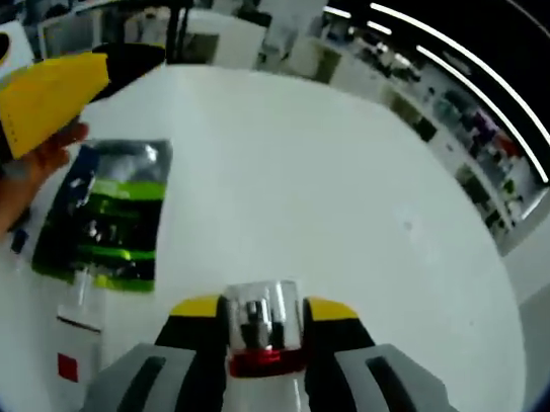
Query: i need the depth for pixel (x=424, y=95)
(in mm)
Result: 3340mm
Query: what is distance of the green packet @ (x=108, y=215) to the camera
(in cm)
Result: 13.8cm
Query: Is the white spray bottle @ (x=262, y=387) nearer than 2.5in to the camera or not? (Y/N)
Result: N
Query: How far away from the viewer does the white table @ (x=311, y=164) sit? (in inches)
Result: 10.9in
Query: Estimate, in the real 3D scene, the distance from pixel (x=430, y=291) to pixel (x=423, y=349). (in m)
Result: 0.083m
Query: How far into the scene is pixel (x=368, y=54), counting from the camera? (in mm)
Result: 3390mm
